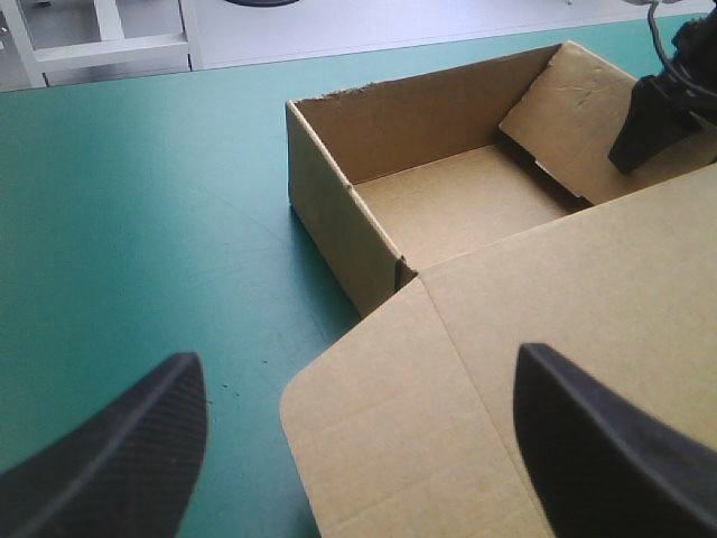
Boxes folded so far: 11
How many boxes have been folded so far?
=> So far, 11 boxes have been folded.
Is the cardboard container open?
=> Yes, it's open.
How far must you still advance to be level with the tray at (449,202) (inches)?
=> 15.0
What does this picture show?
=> It shows a gripper's view of an open cardboard box on a greenish tabletop.
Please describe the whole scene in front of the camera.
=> An open brown cardboard box with its flaps spread out rests on a teal-green surface. Blurry dark gripper fingers reach in from the bottom of the view, and another dark object is at the upper right, over the box. Part of a white frame and a pale area can be seen beyond the surface at the top.
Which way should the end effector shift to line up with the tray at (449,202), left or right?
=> right
